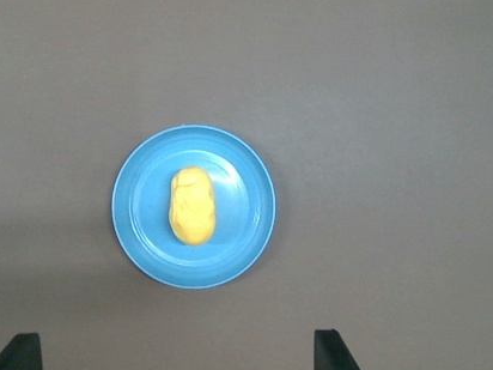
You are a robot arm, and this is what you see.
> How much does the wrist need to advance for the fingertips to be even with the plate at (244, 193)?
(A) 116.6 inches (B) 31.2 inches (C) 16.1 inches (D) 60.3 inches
C
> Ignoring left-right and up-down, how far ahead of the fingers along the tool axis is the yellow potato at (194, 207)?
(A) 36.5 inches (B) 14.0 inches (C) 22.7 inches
B
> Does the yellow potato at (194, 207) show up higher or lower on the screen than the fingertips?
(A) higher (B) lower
A
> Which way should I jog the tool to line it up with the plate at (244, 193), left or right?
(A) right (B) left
A
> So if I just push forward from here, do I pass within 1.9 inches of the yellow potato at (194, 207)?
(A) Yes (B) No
A
